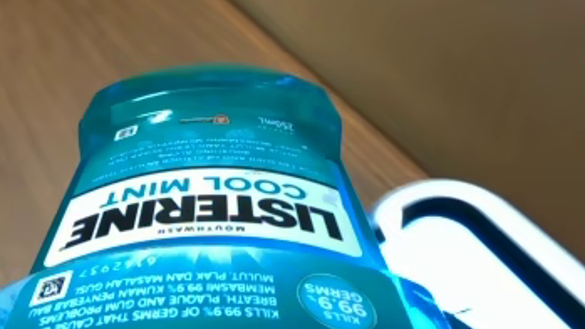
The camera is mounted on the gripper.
Judging by eye, the surface at (512, 26) is 0.211 meters from the camera.
Straight-line distance, the surface at (508, 36) to the surface at (314, 73): 0.155 meters.
Measured from the camera, the surface at (434, 121) is 0.276 meters away.
